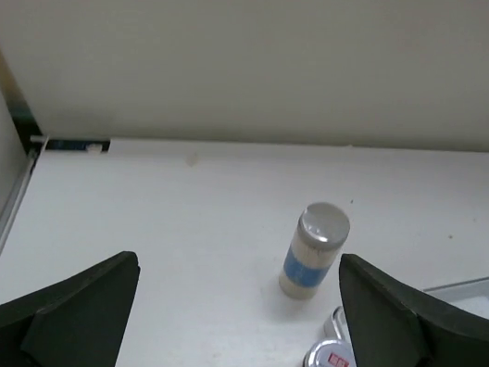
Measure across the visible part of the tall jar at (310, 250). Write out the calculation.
Physical size ≈ 5.5 cm
Edge pixels: (291, 241), (333, 261)
Size in the image = √((333 − 291)² + (261 − 241)²) = 47 px
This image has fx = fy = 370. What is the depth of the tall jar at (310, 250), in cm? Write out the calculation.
Depth = focal length × physical size / size in the image = 370 × 5.5 / 47 = 43.3 cm
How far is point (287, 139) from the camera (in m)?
0.72
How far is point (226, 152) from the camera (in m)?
0.69
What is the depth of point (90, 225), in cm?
56.0
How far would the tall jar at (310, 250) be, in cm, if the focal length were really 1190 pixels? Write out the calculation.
Depth = focal length × physical size / size in the image = 1190 × 5.5 / 47 = 139.3 cm
